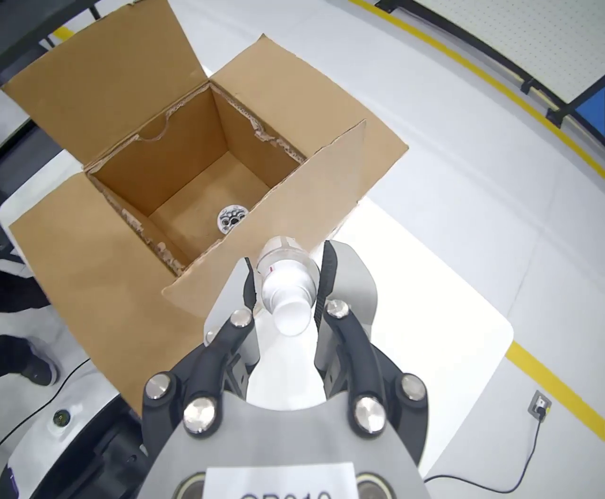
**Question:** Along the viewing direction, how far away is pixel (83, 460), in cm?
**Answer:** It's about 54.3 centimetres away.

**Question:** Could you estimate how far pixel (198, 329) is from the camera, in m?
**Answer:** Its depth is about 0.255 metres.

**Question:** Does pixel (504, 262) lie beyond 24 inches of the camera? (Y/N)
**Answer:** Y

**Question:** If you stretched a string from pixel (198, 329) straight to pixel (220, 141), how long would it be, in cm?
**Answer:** My estimate is 36.4 centimetres.

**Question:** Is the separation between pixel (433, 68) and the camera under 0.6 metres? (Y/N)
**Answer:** N

